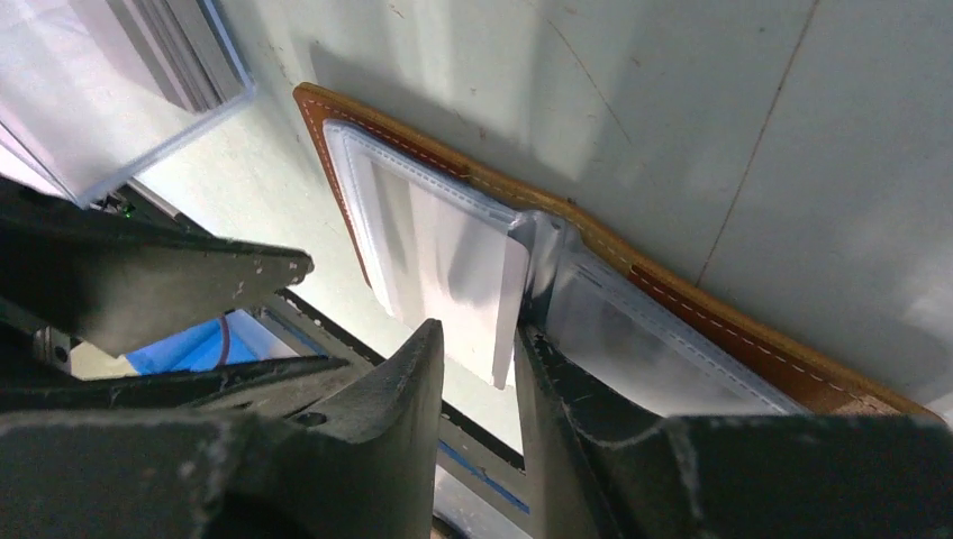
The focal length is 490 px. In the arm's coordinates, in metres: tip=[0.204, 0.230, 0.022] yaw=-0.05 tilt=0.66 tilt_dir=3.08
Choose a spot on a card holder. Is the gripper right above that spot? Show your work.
Card holder: pixel (782, 378)
Where the gripper would land: (483, 322)
Error right in the picture ≈ 0.071 m
Error up in the picture ≈ 0.040 m (measured parallel to the ground, though from here the point appears below the landing spot)
Picture right, in the arm's axes = (cos(yaw), sin(yaw)) = (cos(-0.05), sin(-0.05)) = (0.999, -0.050)
Picture up, in the arm's axes = (-sin(yaw), cos(yaw)) = (0.050, 0.999)
Move = error right × picture right + error up × picture up = 0.071 × (0.999, -0.050) + 0.040 × (0.050, 0.999) = (0.073, 0.036) m
New position = tip + move = (0.204, 0.230) + (0.073, 0.036) = (0.277, 0.266) m
Distance to move = √(0.073² + 0.036²) = 0.081 m
Lined up (within 0.02 m)? 0.081 ≥ 0.02, so no
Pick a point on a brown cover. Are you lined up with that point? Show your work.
Brown cover: pixel (822, 384)
Where the gripper would land: (483, 322)
Error right in the picture ≈ 0.077 m
Error up in the picture ≈ 0.043 m (measured parallel to the ground, though from here the point appears below the landing spot)
Picture right, in the arm's axes = (cos(yaw), sin(yaw)) = (cos(-0.05), sin(-0.05)) = (0.999, -0.050)
Picture up, in the arm's axes = (-sin(yaw), cos(yaw)) = (0.050, 0.999)
Move = error right × picture right + error up × picture up = 0.077 × (0.999, -0.050) + 0.043 × (0.050, 0.999) = (0.079, 0.039) m
New position = tip + move = (0.204, 0.230) + (0.079, 0.039) = (0.283, 0.269) m
Distance to move = √(0.079² + 0.039²) = 0.088 m
Lined up (within 0.02 m)? 0.088 ≥ 0.02, so no
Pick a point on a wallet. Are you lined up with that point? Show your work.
Wallet: pixel (488, 257)
Where the gripper would land: (483, 322)
Error right in the picture ≈ 0.002 m
Error up in the picture ≈ 0.032 m
Picture right, in the arm's axes = (cos(yaw), sin(yaw)) = (cos(-0.05), sin(-0.05)) = (0.999, -0.050)
Picture up, in the arm's axes = (-sin(yaw), cos(yaw)) = (0.050, 0.999)
Move = error right × picture right + error up × picture up = 0.002 × (0.999, -0.050) + 0.032 × (0.050, 0.999) = (0.004, 0.032) m
New position = tip + move = (0.204, 0.230) + (0.004, 0.032) = (0.208, 0.262) m
Distance to move = √(0.004² + 0.032²) = 0.032 m
Lined up (within 0.02 m)? 0.032 ≥ 0.02, so no
